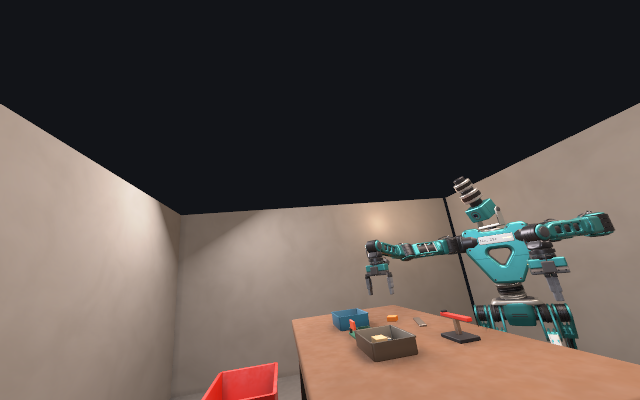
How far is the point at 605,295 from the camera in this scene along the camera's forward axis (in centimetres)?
194.2

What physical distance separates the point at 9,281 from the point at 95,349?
29.81 inches

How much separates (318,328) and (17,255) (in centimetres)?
145.6

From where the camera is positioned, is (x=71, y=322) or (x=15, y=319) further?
(x=71, y=322)

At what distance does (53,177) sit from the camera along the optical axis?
1.337 m

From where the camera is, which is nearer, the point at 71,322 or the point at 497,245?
the point at 497,245

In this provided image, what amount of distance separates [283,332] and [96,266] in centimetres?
196.4

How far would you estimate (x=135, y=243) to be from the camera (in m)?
2.058

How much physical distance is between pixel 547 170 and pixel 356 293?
93.80 inches

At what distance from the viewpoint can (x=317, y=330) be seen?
1160 millimetres

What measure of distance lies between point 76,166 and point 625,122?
3.772m

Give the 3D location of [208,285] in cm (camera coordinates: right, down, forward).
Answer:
(-132.1, 101.3, 286.7)

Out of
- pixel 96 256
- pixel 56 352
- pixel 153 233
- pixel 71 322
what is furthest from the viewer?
pixel 153 233

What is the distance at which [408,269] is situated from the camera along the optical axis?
328.6 cm

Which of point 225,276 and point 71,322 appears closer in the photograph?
point 71,322

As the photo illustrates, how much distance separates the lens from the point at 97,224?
5.380ft

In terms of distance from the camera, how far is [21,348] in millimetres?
1122

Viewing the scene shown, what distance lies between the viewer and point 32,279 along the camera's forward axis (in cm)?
119.0

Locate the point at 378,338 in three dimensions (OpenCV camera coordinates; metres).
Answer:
(0.181, 0.428, 0.748)

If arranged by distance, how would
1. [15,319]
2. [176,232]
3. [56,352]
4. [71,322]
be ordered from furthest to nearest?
[176,232], [71,322], [56,352], [15,319]

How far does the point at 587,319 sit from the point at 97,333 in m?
3.773

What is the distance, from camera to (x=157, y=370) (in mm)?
2282

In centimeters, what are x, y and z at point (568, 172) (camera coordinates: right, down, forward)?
(219.4, -24.3, 213.7)
